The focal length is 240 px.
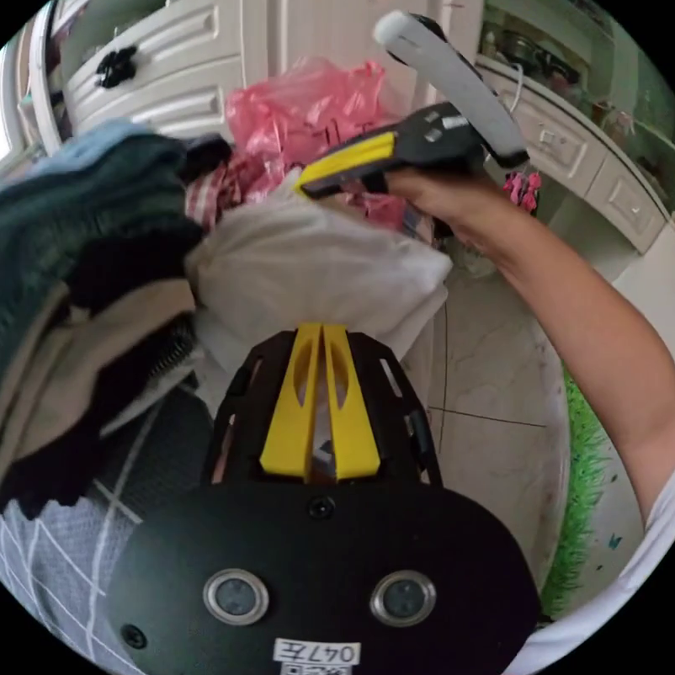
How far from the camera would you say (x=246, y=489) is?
4.9 cm

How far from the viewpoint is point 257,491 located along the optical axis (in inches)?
1.94

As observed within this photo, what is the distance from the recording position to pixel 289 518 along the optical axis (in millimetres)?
45

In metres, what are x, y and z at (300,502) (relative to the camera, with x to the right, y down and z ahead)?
(-0.008, 0.039, 0.048)

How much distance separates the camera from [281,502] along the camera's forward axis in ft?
0.157

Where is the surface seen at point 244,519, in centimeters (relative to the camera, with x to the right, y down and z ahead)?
(-2.1, 4.3, 4.3)

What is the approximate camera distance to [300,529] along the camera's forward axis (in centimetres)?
4.3

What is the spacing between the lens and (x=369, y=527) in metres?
0.044

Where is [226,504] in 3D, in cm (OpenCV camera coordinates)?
(-2.6, 4.1, 4.5)

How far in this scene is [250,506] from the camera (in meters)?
0.046

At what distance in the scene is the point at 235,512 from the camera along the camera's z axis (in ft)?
0.144

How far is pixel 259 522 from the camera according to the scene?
43 mm
